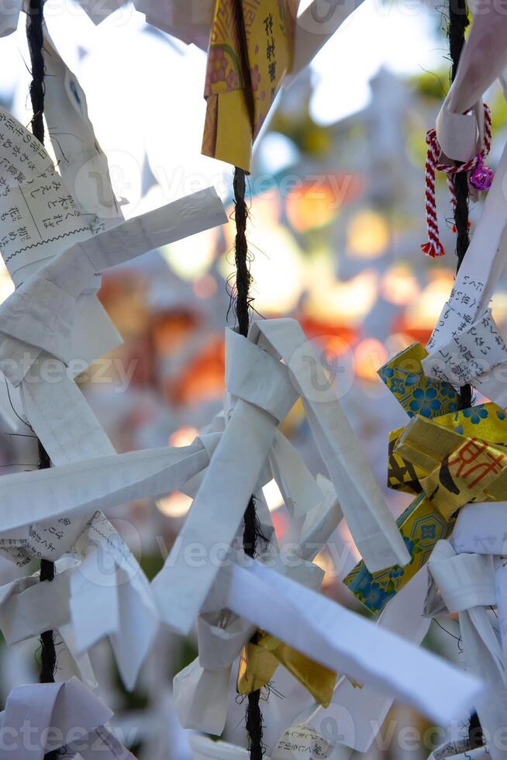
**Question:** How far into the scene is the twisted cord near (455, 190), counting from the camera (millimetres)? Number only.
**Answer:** 446

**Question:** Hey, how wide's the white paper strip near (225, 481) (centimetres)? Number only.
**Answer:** 1.6

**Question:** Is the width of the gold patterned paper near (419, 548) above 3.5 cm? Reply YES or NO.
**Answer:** NO.

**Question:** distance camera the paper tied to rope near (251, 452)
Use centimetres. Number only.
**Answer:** 40.3

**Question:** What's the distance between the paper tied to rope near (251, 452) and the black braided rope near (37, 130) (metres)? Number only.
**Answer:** 0.145

